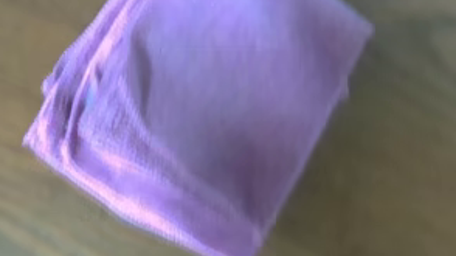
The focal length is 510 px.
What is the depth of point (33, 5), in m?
0.342
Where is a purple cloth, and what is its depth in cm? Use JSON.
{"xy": [196, 84], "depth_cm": 27.4}
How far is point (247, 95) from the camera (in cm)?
27.8
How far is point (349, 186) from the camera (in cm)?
33.1
